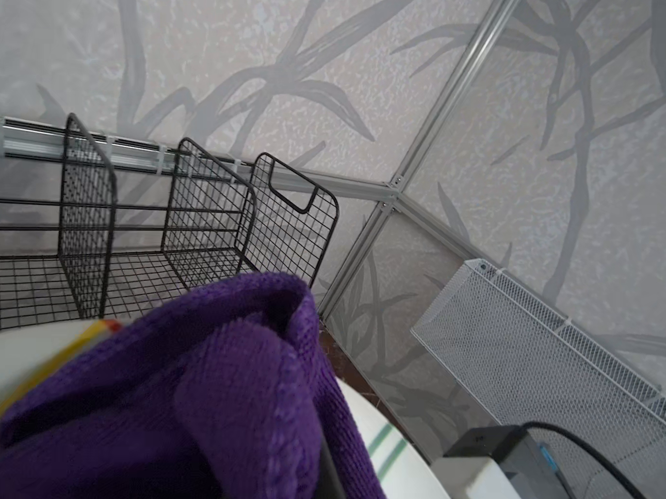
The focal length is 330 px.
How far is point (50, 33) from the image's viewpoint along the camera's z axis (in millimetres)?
274

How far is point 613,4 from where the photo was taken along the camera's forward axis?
602 mm

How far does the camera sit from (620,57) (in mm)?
601

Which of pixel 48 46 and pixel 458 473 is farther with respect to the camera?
pixel 48 46

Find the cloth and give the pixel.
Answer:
[170, 419]

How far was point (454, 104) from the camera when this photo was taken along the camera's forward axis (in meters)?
0.748

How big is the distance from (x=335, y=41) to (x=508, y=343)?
0.592 m

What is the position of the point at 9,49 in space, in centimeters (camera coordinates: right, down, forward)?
(-29.7, -17.4, 25.9)

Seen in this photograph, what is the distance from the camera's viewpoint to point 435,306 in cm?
69.1

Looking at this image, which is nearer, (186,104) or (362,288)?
(186,104)

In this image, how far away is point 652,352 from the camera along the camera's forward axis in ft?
1.924

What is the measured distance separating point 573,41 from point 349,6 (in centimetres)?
41.2

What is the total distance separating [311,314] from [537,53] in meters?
0.764

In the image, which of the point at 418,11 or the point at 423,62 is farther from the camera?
the point at 423,62

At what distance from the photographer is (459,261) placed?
75.7 cm

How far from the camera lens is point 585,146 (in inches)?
24.79

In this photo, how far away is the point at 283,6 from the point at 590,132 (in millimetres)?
542

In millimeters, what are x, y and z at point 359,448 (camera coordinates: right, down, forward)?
(6, 46, 82)
